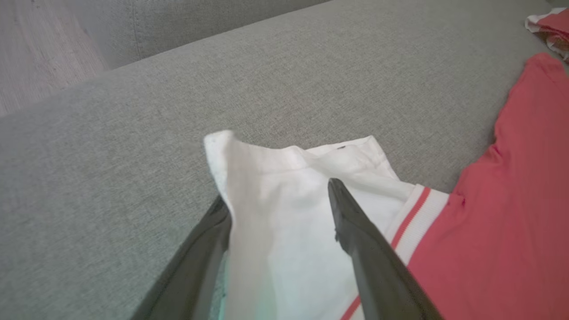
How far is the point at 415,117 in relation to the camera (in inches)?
6.22

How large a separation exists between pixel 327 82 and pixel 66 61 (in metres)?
0.69

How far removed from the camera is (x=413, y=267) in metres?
0.12

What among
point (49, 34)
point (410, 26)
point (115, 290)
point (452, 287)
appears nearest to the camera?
point (115, 290)

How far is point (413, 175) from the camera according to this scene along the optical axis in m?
0.14

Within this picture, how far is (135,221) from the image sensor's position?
10.2cm

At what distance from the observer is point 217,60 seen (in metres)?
0.15

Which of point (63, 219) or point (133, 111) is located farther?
point (133, 111)

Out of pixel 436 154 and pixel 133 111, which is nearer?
pixel 133 111

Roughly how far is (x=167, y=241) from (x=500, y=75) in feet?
1.03

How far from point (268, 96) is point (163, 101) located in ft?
0.21

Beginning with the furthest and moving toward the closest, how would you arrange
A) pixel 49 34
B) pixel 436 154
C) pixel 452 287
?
pixel 49 34
pixel 436 154
pixel 452 287

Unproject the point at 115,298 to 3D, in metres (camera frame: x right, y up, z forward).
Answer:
(-0.074, -0.056, 0.090)

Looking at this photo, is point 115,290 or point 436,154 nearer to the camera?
point 115,290

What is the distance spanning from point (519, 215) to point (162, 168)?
0.23m

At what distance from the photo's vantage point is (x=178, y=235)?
0.10 metres

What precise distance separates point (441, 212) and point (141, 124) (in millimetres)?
182

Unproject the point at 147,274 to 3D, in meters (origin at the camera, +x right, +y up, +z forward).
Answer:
(-0.062, -0.047, 0.096)

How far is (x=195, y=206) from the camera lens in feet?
0.36

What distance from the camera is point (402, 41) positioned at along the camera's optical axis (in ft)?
0.62

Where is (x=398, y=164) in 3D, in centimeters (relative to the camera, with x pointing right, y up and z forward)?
(7.5, 0.4, 14.1)

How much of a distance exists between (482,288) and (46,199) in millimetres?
240

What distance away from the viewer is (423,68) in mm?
179
